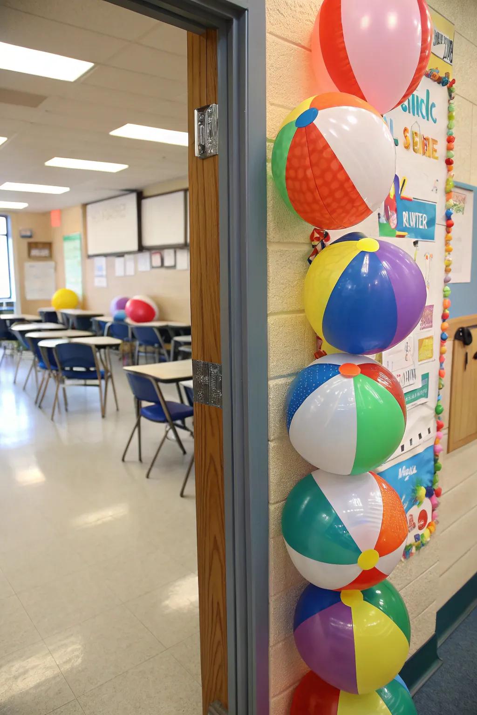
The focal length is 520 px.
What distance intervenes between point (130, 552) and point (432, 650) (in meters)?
1.59

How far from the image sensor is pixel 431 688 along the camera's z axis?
1.99 metres

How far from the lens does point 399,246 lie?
66.7 inches

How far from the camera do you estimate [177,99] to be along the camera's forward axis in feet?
13.9

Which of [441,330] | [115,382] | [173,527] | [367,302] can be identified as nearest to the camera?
[367,302]

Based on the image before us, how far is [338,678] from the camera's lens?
1271 mm

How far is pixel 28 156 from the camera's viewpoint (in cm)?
629

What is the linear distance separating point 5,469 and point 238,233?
11.8ft

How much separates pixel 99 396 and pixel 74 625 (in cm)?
360

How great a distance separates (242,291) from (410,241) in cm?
74

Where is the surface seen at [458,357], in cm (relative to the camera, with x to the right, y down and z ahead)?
(92, 0, 217)

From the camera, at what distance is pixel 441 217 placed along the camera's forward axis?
1.87 m

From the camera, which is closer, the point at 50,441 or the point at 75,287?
the point at 50,441

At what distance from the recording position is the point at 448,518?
2.23 m

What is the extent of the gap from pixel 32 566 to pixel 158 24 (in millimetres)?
3026

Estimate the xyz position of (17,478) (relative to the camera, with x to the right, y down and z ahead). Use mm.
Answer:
(-1665, 914, 3908)

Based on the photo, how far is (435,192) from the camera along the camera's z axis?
1.81 meters

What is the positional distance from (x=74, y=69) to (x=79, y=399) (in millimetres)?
3762

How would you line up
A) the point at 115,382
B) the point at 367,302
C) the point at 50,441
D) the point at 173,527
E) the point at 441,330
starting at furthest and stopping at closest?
1. the point at 115,382
2. the point at 50,441
3. the point at 173,527
4. the point at 441,330
5. the point at 367,302

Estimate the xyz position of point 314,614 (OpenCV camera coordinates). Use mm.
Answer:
(194, 657, 1323)

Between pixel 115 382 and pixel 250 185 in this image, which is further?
pixel 115 382

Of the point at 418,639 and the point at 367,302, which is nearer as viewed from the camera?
the point at 367,302

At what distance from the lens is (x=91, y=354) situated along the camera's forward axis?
5.44 m
